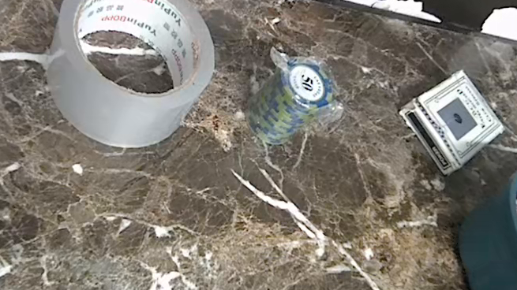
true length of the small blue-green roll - 6.3 cm.
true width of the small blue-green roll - 3.9 cm.
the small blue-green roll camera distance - 35.3 cm.
